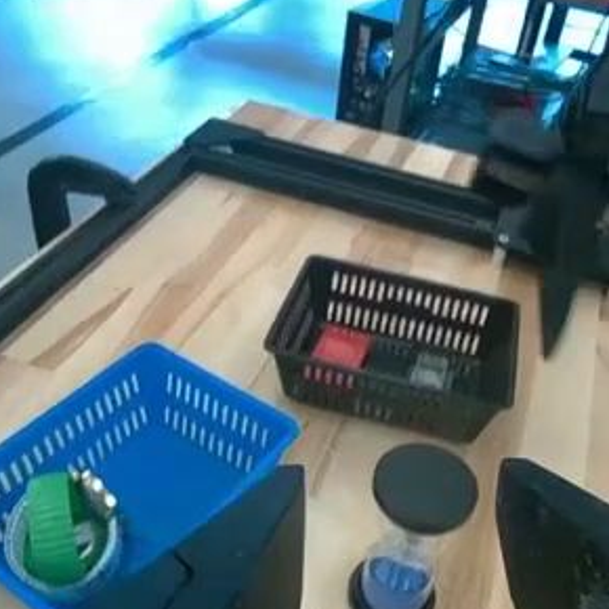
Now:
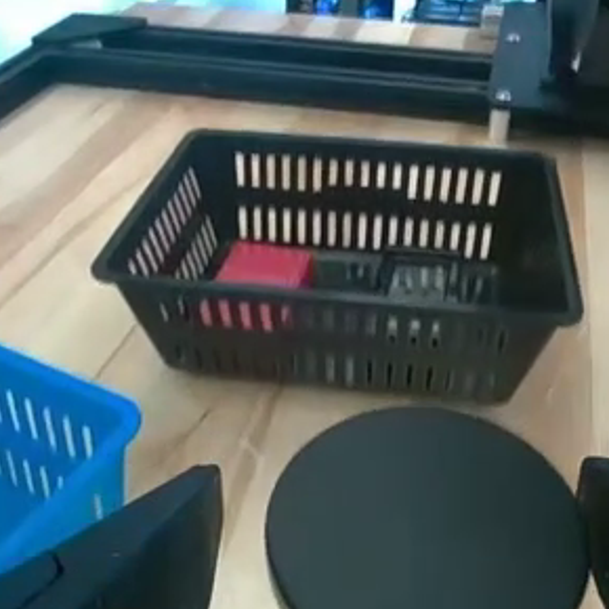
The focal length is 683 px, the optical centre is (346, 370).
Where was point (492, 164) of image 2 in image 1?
[484, 302]
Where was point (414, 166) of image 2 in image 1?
[439, 296]
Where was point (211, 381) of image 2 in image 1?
[308, 407]
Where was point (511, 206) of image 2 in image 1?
[491, 328]
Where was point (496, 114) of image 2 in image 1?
[498, 249]
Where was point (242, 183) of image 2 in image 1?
[334, 289]
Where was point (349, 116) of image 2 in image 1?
[397, 231]
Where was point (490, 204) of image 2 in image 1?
[480, 325]
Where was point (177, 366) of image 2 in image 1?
[291, 396]
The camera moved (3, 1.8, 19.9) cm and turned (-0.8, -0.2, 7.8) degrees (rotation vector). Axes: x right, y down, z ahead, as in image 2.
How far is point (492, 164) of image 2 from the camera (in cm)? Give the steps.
In image 1: (484, 302)
Lens distortion: small
With the camera's turn undone = (484, 302) rotated by (0.8, 0.2, -7.8) degrees = (476, 274)
Disparity in y = 274 - 164 = 110 px
Pixels from centre = 274 - 370 = -96 px
Depth = (focal length * move down - pixels from centre * move ahead) / disparity = (683 * 1.8 - (-96) * 19.9) / 110 = (1229.4 - (-1910.4)) / 110 = 3139.8 / 110 = 28.5 cm
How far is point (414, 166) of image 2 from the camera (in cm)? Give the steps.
In image 1: (439, 296)
Lens distortion: small
With the camera's turn undone = (439, 296) rotated by (0.8, 0.2, -7.8) degrees = (430, 274)
Disparity in y = 274 - 166 = 108 px
Pixels from centre = 274 - 370 = -96 px
Depth = (focal length * move down - pixels from centre * move ahead) / disparity = (683 * 1.8 - (-96) * 19.9) / 108 = (1229.4 - (-1910.4)) / 108 = 3139.8 / 108 = 29.1 cm
